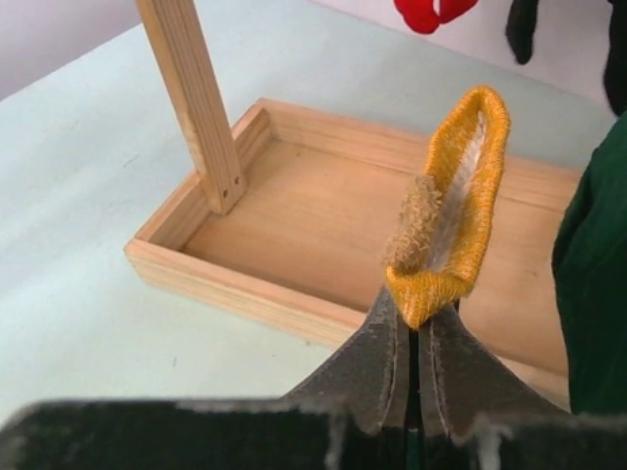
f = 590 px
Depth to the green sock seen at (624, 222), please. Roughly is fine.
Maybe 17 centimetres.

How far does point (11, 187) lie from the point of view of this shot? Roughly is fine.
That's 72 centimetres.

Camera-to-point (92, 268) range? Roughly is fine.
Estimated at 62 centimetres.

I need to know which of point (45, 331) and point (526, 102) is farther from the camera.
Point (526, 102) is further away.

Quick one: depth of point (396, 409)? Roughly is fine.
Point (396, 409) sits about 7 centimetres away.

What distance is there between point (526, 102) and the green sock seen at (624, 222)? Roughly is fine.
Roughly 57 centimetres in a straight line.

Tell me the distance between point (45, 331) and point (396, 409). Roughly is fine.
Roughly 57 centimetres in a straight line.

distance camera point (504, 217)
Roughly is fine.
It's roughly 57 centimetres from the lens.

